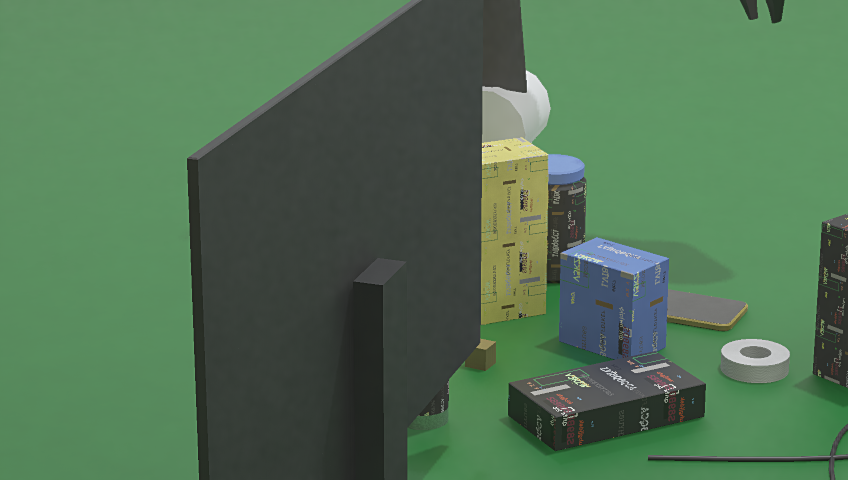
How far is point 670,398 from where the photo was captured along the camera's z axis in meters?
2.273

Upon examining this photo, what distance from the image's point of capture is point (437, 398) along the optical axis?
226.6 cm

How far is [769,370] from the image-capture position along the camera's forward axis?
237.3cm

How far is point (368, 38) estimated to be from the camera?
72.68 inches

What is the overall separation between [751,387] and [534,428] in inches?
9.82

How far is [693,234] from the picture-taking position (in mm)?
2778

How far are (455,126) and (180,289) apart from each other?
63.3 centimetres

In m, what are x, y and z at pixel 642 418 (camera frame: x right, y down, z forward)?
(0.209, 0.171, 2.264)

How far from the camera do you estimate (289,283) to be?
68.84 inches

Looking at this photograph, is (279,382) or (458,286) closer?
(279,382)

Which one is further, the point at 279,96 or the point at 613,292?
the point at 613,292

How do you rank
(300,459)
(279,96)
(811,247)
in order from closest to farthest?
(279,96) → (300,459) → (811,247)

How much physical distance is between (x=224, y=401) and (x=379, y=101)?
0.336 metres

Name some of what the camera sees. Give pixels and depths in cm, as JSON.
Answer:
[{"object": "cube", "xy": [482, 356], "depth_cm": 240.1}]

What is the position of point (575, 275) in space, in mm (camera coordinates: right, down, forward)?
(156, 36, 2436)

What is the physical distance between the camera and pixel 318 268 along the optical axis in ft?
5.911

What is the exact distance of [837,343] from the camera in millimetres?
2360

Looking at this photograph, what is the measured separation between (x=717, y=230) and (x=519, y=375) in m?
0.491
